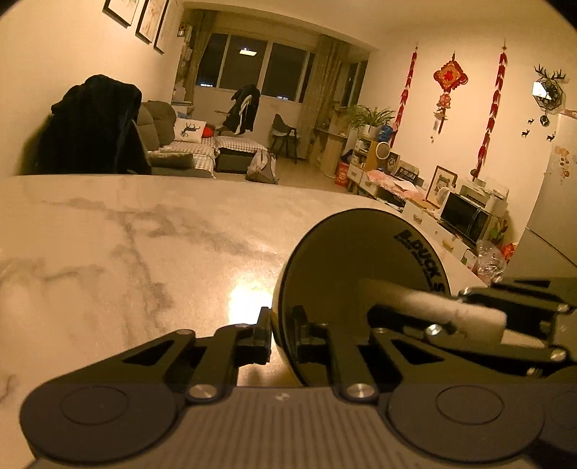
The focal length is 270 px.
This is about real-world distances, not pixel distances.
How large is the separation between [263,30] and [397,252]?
4851 millimetres

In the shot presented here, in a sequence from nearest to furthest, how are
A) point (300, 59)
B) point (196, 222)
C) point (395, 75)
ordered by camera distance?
point (196, 222)
point (395, 75)
point (300, 59)

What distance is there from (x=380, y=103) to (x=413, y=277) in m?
3.996

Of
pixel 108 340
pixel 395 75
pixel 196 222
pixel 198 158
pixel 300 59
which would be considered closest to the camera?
pixel 108 340

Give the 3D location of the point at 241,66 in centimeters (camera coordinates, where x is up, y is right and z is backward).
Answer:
(305.7, -63.5, -366.4)

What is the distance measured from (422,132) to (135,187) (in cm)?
326.3

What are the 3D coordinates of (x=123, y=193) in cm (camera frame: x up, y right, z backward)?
(9.3, -25.2, -37.4)

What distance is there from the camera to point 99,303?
18.5cm

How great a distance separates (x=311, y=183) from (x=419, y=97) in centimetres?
189.6

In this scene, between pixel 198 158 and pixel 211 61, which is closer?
pixel 198 158

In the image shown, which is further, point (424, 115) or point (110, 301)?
point (424, 115)

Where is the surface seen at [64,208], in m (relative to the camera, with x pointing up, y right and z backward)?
(0.062, -0.314, -0.294)

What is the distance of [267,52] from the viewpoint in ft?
11.848

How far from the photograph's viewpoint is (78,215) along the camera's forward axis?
0.947 ft

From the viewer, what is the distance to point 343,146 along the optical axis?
12.984 ft

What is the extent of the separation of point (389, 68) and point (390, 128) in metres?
1.001

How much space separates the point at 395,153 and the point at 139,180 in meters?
3.439

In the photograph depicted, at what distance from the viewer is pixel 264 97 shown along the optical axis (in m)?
4.040

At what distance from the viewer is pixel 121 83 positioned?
782 millimetres

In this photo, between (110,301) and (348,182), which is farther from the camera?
(348,182)

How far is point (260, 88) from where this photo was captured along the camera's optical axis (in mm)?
3970

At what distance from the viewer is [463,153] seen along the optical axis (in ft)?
7.192

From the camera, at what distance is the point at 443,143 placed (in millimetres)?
2416
